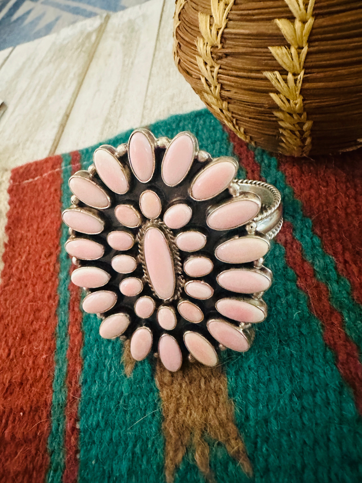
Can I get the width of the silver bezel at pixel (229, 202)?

1.0 cm

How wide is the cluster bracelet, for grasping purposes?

7.7 cm

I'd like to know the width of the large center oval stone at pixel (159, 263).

0.9 cm

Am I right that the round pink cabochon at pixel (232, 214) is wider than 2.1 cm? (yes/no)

No

